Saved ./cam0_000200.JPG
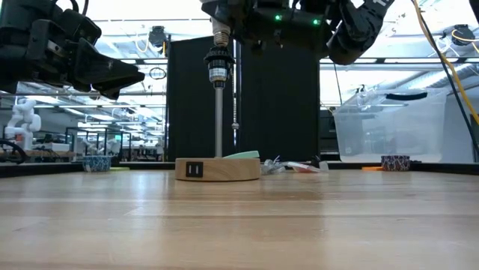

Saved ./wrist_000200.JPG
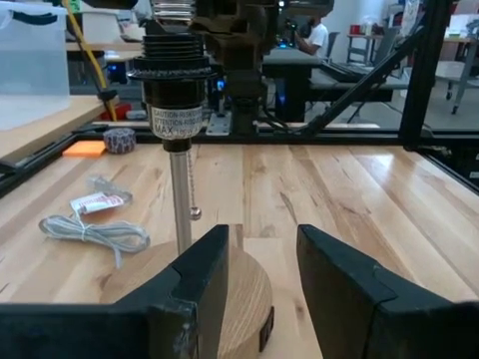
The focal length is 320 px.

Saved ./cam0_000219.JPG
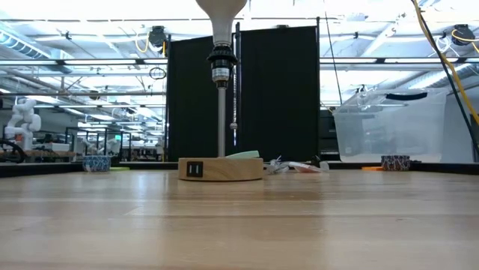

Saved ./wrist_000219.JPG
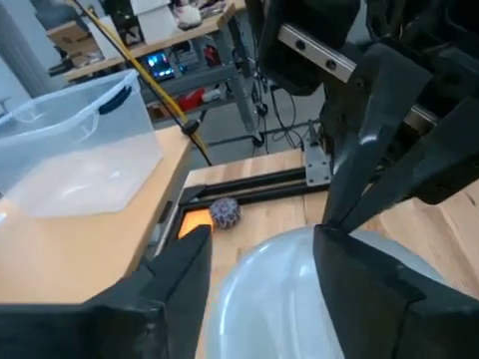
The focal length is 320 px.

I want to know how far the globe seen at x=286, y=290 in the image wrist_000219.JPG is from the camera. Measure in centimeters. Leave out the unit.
12.0
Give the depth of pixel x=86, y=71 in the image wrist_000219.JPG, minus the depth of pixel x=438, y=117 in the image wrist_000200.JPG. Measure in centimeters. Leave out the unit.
-175.3
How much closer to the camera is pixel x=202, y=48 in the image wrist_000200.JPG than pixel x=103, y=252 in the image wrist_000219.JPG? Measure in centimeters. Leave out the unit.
51.0
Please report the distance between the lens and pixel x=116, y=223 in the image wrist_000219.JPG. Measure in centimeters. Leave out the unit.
78.0
